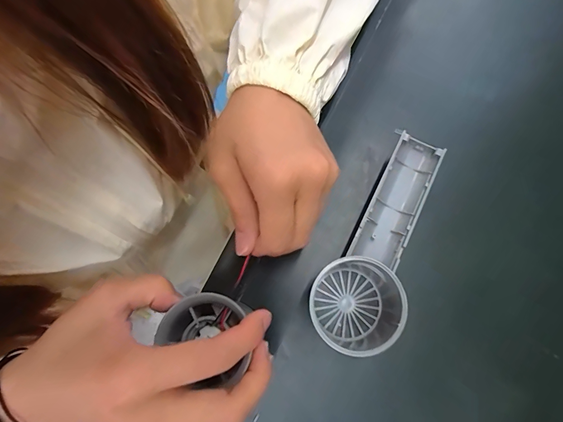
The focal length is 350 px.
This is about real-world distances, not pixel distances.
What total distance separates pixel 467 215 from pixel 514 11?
0.221m

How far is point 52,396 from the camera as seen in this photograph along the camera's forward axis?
0.174 metres

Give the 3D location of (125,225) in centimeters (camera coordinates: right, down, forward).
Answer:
(-11.7, 1.1, 26.9)

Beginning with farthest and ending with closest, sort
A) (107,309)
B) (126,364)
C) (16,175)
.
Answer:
(16,175) → (107,309) → (126,364)

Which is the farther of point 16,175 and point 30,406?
point 16,175

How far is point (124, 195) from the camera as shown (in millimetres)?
264

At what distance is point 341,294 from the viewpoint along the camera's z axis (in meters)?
0.256

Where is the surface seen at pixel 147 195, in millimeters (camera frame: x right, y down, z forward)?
(-101, -12, 272)

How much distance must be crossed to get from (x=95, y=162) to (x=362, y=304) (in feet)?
0.698

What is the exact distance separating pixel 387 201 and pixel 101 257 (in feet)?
0.711

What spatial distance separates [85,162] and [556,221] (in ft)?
1.154

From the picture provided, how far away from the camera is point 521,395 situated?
0.236m

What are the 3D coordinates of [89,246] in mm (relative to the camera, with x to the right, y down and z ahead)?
(-141, 26, 265)

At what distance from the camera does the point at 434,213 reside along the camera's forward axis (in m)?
0.281

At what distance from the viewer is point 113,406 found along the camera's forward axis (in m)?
0.160

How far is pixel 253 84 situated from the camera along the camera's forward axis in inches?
8.24

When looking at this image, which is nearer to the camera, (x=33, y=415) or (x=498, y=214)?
(x=33, y=415)

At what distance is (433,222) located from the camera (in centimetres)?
28.1

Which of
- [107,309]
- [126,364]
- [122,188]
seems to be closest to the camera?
[126,364]

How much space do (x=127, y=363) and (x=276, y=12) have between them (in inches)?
8.18

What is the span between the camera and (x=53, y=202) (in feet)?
0.797

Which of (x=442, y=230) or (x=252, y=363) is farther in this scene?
(x=442, y=230)

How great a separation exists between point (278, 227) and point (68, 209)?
155 mm
